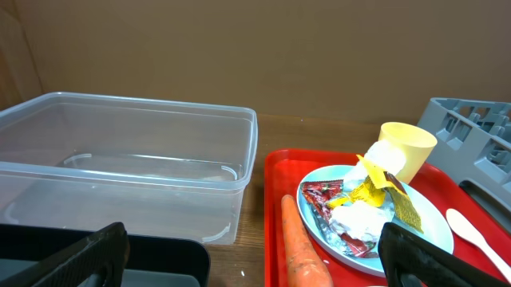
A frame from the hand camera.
**Question:** Would a small pan to the left move the plate at (x=437, y=234) closer to the edge of the picture?
**Answer:** Yes

**Question:** Someone directly behind the camera, looking where it looks, wants to face the plate at (x=437, y=234). Should they turn left or right?
**Answer:** Right

